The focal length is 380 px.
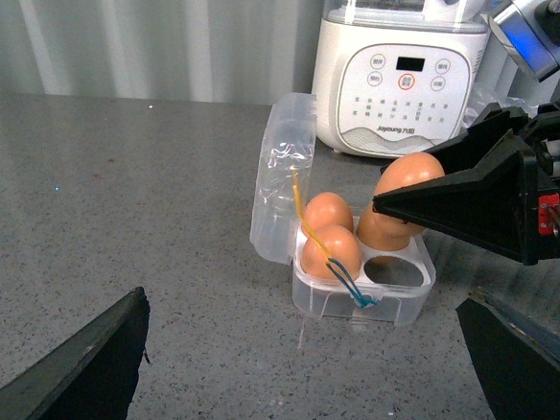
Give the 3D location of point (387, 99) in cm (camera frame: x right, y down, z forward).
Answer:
(12.8, -13.1, 46.1)

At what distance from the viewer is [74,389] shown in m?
0.07

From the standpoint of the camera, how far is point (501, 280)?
1.072 ft

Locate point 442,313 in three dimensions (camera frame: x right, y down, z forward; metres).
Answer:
(0.121, 0.077, 0.285)

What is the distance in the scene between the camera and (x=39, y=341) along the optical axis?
23.9 cm

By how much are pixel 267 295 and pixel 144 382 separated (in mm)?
105

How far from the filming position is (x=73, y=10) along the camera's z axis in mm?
652

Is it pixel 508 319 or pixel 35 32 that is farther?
pixel 35 32

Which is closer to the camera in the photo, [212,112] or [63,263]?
[63,263]

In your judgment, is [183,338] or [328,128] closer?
[183,338]

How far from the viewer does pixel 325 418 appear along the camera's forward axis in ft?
0.68

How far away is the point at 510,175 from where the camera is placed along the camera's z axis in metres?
0.20

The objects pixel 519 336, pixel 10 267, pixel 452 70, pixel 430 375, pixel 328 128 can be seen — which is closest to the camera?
pixel 519 336

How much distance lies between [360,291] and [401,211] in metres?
0.06

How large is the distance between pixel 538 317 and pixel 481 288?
4.3 cm

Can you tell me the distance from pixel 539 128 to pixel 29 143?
58.1 centimetres

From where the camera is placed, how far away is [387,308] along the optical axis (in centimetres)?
26.1

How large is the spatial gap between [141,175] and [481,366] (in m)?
0.43

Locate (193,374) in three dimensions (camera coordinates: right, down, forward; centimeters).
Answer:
(-5.2, 9.9, 22.6)

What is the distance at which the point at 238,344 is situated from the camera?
24.7 centimetres

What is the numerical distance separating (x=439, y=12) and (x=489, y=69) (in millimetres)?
293

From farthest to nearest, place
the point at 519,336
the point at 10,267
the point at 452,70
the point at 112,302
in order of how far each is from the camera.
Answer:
the point at 452,70 > the point at 10,267 > the point at 112,302 > the point at 519,336

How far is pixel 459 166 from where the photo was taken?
0.27 meters
